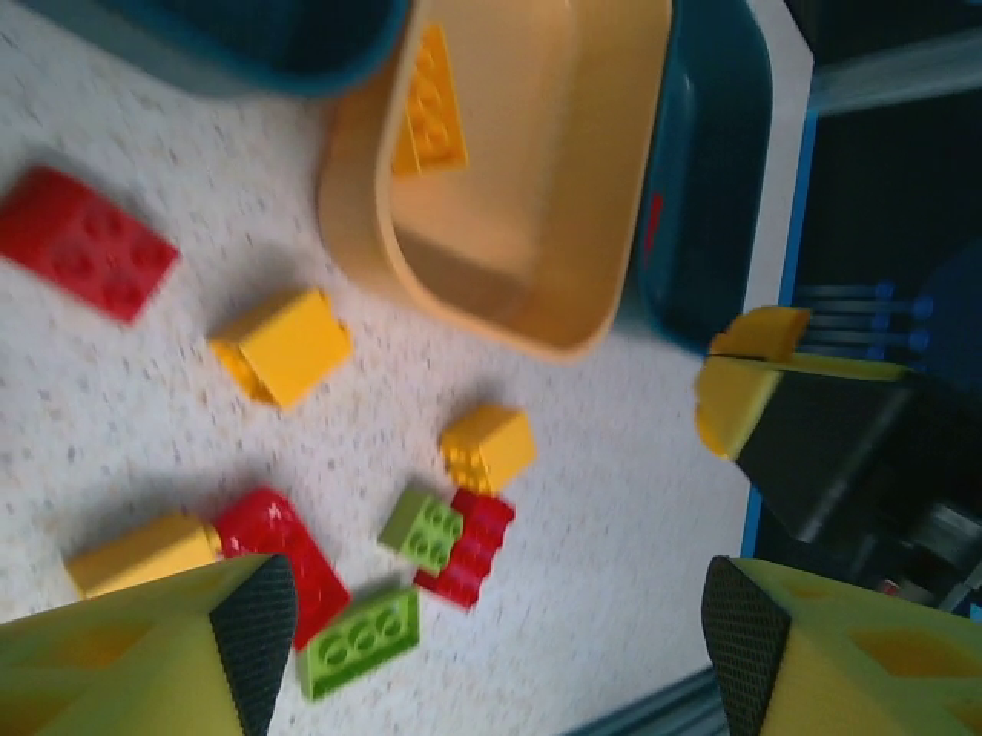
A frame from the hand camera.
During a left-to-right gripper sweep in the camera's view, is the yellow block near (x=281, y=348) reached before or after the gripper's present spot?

before

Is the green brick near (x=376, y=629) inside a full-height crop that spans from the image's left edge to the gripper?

yes

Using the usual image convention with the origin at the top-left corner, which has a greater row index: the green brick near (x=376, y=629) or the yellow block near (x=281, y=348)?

the green brick

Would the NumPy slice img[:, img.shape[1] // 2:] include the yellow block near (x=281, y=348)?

no

